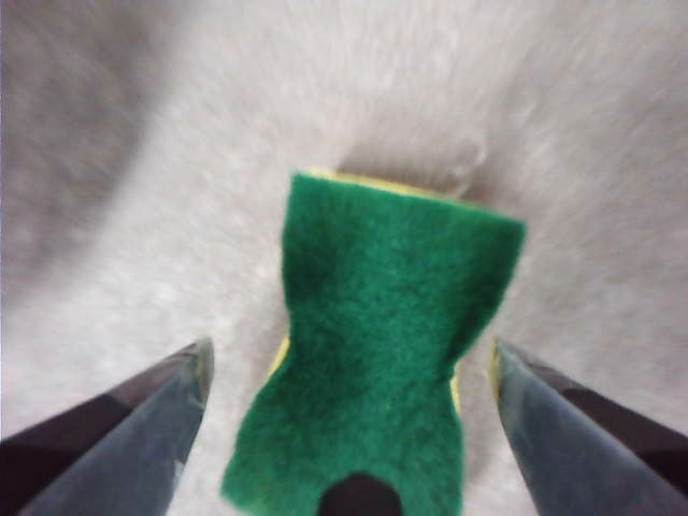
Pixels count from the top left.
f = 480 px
Comparing point (502,260) and point (659,271), the smaller distance from the camera belongs to point (502,260).
Comparing point (109,220) and point (210,363), the smaller distance from the camera belongs to point (210,363).
Comparing point (649,202) and the sponge located at (381,364), the smaller distance from the camera belongs to the sponge located at (381,364).
The camera sees point (586,108) at a depth of sixteen centimetres.
From where the picture was taken, point (104,327) is about seventeen centimetres away.
Measured in 3D, the distance from point (649,202) to the sponge located at (381,364) is ten centimetres.
